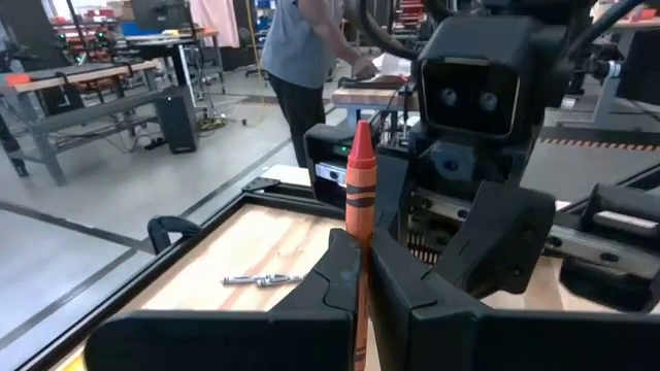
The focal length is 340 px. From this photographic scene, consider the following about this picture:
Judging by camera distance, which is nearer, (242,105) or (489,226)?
(489,226)

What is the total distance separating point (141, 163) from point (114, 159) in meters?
0.380

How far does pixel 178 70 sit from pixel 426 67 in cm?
477.4

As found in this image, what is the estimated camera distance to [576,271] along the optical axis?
6.34 inches

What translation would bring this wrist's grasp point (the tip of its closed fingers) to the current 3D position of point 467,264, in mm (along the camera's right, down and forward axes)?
(43, 11, 21)

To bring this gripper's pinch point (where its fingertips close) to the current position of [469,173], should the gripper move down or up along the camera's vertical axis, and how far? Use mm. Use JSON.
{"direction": "up", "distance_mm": 26}

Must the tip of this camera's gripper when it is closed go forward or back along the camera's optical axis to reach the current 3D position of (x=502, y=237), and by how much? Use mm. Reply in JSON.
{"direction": "forward", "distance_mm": 28}

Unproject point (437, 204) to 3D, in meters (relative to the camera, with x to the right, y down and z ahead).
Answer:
(0.056, 0.009, 0.177)

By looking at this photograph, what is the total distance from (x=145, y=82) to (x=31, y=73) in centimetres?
95.4

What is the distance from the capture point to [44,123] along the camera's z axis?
274.4cm

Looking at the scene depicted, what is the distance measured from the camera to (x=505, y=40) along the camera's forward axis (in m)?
0.139

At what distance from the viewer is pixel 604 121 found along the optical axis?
11.500ft

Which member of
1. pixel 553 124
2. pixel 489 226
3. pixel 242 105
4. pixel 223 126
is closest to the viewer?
pixel 489 226

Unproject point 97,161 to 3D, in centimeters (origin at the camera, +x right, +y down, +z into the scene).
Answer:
(-237.4, -27.3, 334.5)

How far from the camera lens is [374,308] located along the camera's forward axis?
3.34 inches

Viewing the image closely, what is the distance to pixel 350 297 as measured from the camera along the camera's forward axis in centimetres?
6.3

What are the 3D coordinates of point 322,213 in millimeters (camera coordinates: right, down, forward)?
(-19, 48, 629)

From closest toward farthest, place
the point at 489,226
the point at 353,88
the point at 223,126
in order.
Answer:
the point at 489,226, the point at 353,88, the point at 223,126

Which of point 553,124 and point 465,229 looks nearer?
point 465,229

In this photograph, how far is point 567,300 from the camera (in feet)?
1.394

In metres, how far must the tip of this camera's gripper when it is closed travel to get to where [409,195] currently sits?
0.074

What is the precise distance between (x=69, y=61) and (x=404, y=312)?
171.65 inches

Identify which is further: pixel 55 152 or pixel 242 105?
pixel 242 105

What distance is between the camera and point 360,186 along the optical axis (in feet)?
0.297

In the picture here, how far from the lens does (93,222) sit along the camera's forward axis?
2354 millimetres

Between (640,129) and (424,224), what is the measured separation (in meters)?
4.501

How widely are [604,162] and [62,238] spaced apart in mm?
4149
